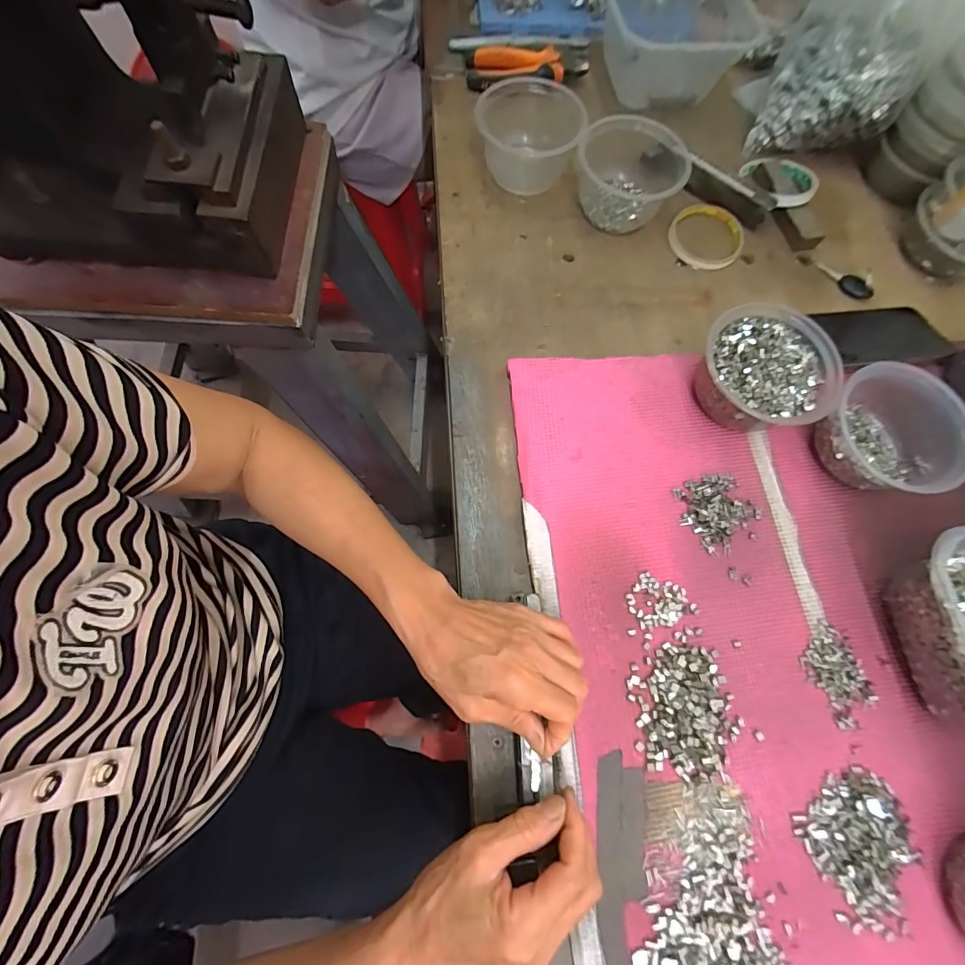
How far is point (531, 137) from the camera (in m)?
0.46
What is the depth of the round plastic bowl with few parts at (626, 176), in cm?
48.3
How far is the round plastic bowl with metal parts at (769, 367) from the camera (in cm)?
40.0
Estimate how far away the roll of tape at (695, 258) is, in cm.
49.8
